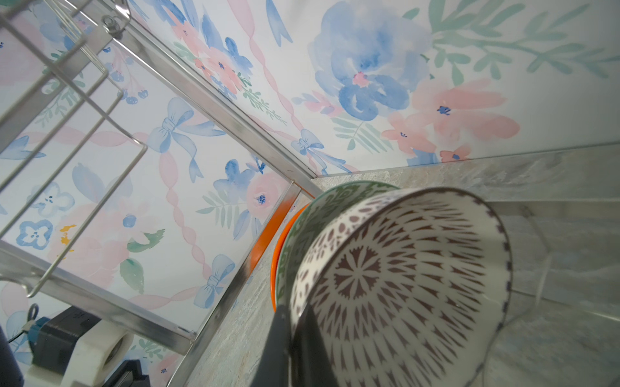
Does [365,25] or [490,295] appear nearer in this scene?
[490,295]

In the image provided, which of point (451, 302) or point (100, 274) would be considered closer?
point (451, 302)

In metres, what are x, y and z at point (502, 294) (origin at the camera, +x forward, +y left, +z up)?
(0.110, -0.106, -0.048)

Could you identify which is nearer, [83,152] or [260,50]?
[260,50]

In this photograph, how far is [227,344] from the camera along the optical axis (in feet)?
1.572

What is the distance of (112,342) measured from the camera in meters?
0.151

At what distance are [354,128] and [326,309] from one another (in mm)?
302

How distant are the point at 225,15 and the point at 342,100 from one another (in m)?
0.211

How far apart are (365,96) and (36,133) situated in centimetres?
67.4

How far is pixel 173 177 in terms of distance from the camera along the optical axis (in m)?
0.566

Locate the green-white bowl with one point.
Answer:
(322, 208)

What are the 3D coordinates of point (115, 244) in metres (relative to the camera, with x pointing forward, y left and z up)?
(0.521, 0.426, -0.113)

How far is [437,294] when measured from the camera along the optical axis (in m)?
0.127

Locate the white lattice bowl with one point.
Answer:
(402, 285)

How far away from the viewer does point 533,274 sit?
15.0 centimetres

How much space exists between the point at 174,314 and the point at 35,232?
0.346m

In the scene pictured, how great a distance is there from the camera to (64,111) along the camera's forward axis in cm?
48.5

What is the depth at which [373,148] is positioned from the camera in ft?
1.218

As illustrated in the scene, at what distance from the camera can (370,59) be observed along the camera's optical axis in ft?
0.790
